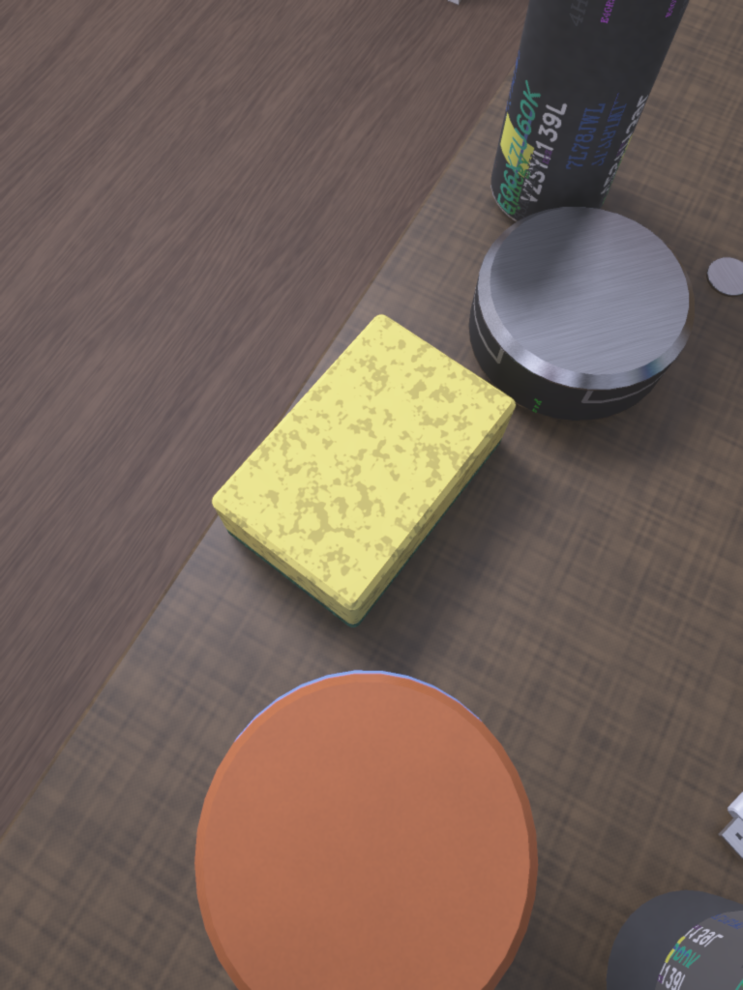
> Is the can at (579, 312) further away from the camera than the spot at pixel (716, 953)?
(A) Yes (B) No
(A) Yes
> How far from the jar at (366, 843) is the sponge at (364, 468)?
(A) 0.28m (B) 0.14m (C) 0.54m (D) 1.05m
(B) 0.14m
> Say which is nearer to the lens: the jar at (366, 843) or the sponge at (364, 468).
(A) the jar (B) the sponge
(A) the jar
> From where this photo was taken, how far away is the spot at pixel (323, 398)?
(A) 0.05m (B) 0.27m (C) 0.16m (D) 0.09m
(B) 0.27m
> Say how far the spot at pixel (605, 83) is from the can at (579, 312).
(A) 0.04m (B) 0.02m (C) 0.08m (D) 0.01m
(C) 0.08m
